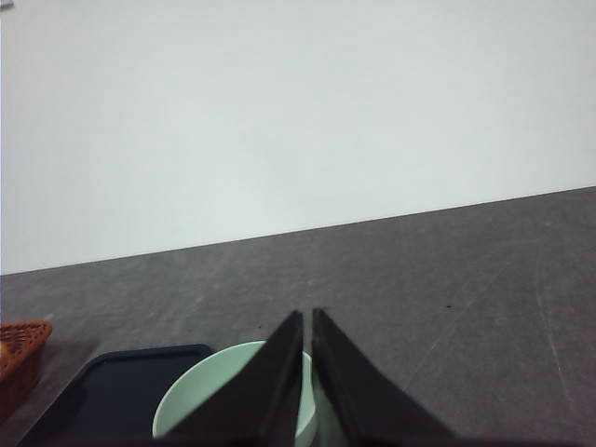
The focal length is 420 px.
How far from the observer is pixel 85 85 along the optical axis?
72.1cm

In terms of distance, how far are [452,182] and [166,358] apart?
52.3cm

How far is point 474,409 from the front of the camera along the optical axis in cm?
35.0

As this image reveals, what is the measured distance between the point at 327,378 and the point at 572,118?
0.733m

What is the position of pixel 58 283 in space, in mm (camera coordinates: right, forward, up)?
(-461, 787, -114)

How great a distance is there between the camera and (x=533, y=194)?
28.13 inches

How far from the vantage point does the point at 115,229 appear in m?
0.821

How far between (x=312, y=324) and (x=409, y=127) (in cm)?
62.9

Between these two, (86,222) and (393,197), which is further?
(86,222)

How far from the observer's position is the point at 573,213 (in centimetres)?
62.7

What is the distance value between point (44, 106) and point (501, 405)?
816mm

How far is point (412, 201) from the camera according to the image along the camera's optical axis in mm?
740

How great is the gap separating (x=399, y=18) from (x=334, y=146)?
21.5 centimetres

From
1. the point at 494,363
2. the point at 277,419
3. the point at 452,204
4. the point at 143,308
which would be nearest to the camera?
the point at 277,419

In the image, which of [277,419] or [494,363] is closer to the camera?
[277,419]

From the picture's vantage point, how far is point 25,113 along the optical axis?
75.0 centimetres

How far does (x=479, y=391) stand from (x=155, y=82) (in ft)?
2.129

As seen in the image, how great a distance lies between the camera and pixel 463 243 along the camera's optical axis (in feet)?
2.011

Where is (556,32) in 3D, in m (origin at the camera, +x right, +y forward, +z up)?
(0.368, 0.619, 0.280)

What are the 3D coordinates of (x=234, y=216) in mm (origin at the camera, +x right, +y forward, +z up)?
(-134, 785, 11)

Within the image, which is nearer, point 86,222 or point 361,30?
point 361,30

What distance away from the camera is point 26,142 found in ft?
2.528

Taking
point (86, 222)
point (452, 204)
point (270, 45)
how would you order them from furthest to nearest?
1. point (86, 222)
2. point (452, 204)
3. point (270, 45)
